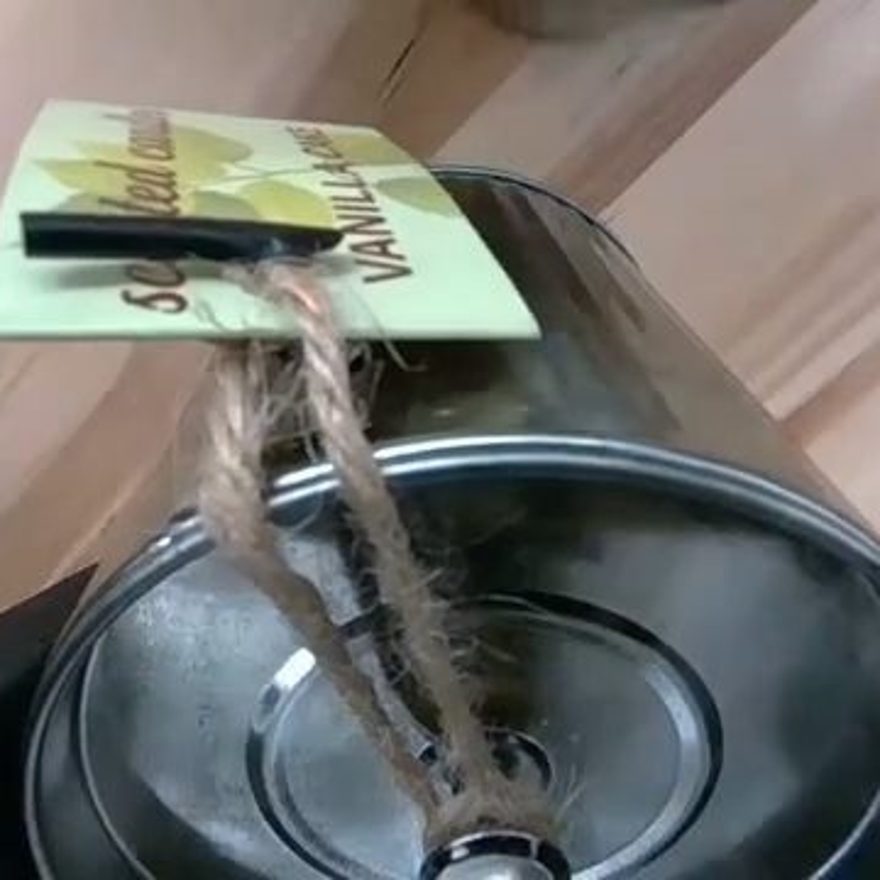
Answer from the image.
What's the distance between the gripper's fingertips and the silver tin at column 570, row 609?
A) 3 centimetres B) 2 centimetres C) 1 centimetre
A) 3 centimetres

